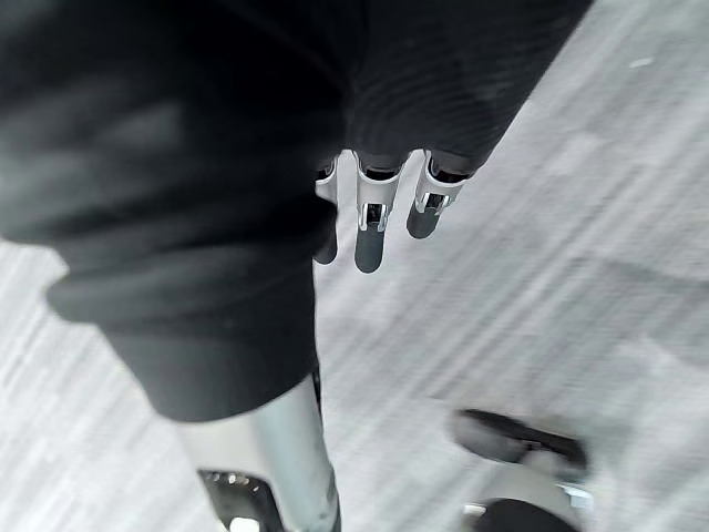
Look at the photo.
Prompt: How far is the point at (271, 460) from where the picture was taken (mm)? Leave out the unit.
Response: 66

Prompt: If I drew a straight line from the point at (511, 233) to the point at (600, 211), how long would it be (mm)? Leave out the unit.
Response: 123

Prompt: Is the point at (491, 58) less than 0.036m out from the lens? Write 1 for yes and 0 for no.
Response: 0

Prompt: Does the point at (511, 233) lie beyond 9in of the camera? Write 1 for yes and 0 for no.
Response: 1

